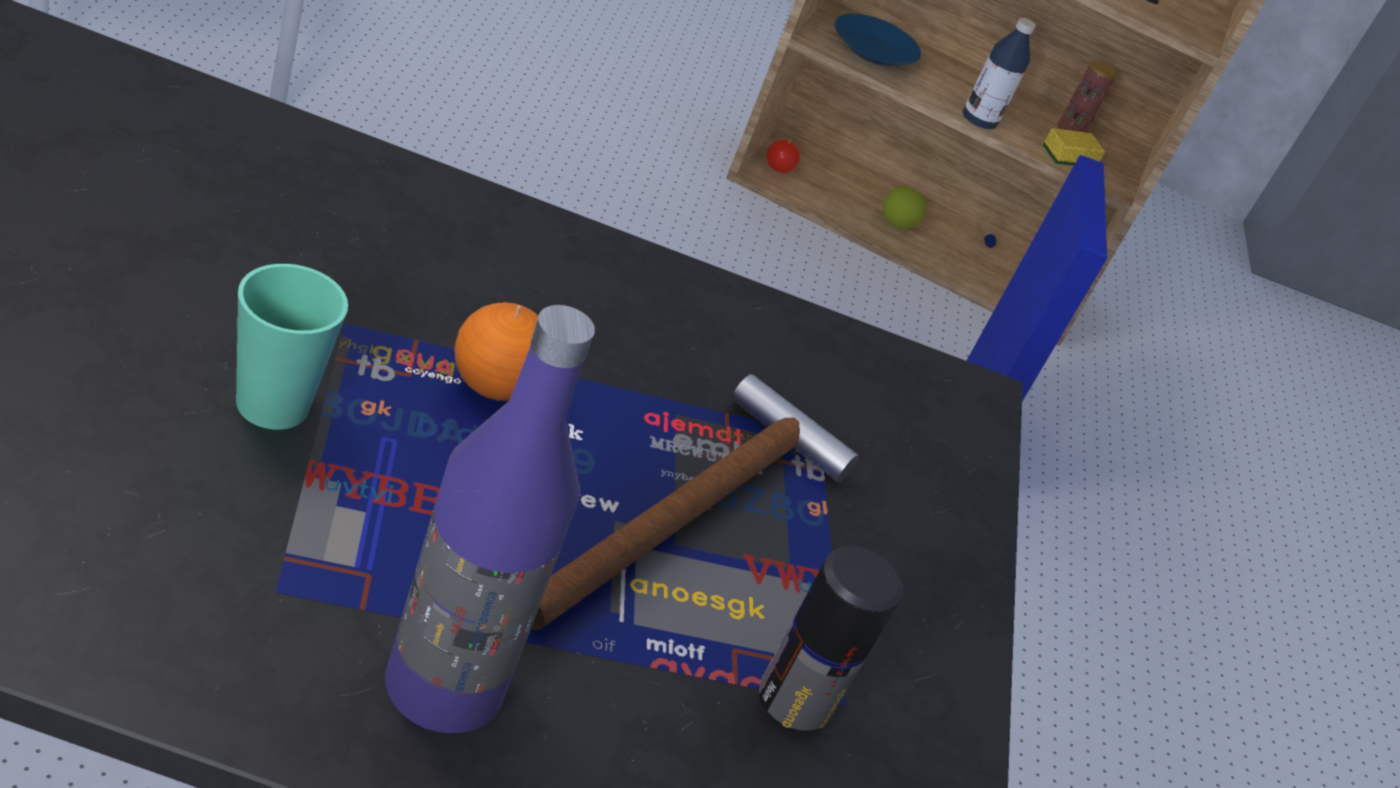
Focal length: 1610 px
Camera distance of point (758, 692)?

1086 mm.

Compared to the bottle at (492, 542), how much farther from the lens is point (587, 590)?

208 mm.

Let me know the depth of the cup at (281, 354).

1078 mm.

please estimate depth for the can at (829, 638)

1015 mm.

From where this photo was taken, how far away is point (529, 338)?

1190 mm.

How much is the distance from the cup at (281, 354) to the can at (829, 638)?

408 mm.

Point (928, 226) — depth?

3080 mm.

